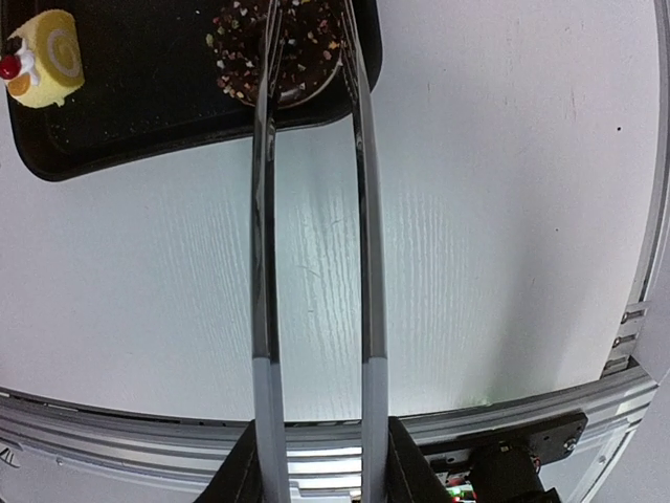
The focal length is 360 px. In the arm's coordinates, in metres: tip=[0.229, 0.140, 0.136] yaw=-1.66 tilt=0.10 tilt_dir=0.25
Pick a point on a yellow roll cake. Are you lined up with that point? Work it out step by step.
Yellow roll cake: at (47, 63)
Going straight down, the gripper lands at: (332, 253)
Offset right in the image ≈ -0.161 m
Offset up in the image ≈ 0.133 m
Image right, in the arm's axes = (cos(yaw), sin(yaw)) = (cos(-1.66), sin(-1.66)) = (-0.089, -0.996)
Image up, in the arm's axes = (-sin(yaw), cos(yaw)) = (0.996, -0.089)
Move = offset right × image right + offset up × image up = -0.161 × (-0.089, -0.996) + 0.133 × (0.996, -0.089) = (0.147, 0.149) m
Goal = tip + move = (0.229, 0.140) + (0.147, 0.149) = (0.376, 0.289) m
Length of the move = √(0.147² + 0.149²) = 0.209 m
Lined up (within 0.02 m)? 0.209 ≥ 0.02, so no
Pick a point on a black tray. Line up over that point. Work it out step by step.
Black tray: at (158, 116)
Going straight down, the gripper lands at: (332, 253)
Offset right in the image ≈ -0.105 m
Offset up in the image ≈ 0.091 m
Image right, in the arm's axes = (cos(yaw), sin(yaw)) = (cos(-1.66), sin(-1.66)) = (-0.089, -0.996)
Image up, in the arm's axes = (-sin(yaw), cos(yaw)) = (0.996, -0.089)
Move = offset right × image right + offset up × image up = -0.105 × (-0.089, -0.996) + 0.091 × (0.996, -0.089) = (0.100, 0.096) m
Goal = tip + move = (0.229, 0.140) + (0.100, 0.096) = (0.329, 0.236) m
Length of the move = √(0.100² + 0.096²) = 0.139 m
Already lined up (within 0.02 m)? 0.139 ≥ 0.02, so no
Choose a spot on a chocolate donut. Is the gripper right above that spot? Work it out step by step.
Chocolate donut: at (305, 53)
Going straight down, the gripper lands at: (332, 253)
Offset right in the image ≈ -0.011 m
Offset up in the image ≈ 0.115 m
Image right, in the arm's axes = (cos(yaw), sin(yaw)) = (cos(-1.66), sin(-1.66)) = (-0.089, -0.996)
Image up, in the arm's axes = (-sin(yaw), cos(yaw)) = (0.996, -0.089)
Move = offset right × image right + offset up × image up = -0.011 × (-0.089, -0.996) + 0.115 × (0.996, -0.089) = (0.116, 0.001) m
Goal = tip + move = (0.229, 0.140) + (0.116, 0.001) = (0.345, 0.141) m
Length of the move = √(0.116² + 0.001²) = 0.116 m
Lined up (within 0.02 m)? 0.116 ≥ 0.02, so no
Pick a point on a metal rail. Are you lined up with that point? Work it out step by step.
Metal rail: at (315, 441)
Going straight down, the gripper lands at: (332, 253)
Offset right in the image ≈ -0.015 m
Offset up in the image ≈ -0.176 m
Image right, in the arm's axes = (cos(yaw), sin(yaw)) = (cos(-1.66), sin(-1.66)) = (-0.089, -0.996)
Image up, in the arm's axes = (-sin(yaw), cos(yaw)) = (0.996, -0.089)
Move = offset right × image right + offset up × image up = -0.015 × (-0.089, -0.996) + (-0.176) × (0.996, -0.089) = (-0.174, 0.031) m
Goal = tip + move = (0.229, 0.140) + (-0.174, 0.031) = (0.055, 0.171) m
Length of the move = √((-0.174)² + 0.031²) = 0.177 m
Lined up (within 0.02 m)? 0.177 ≥ 0.02, so no
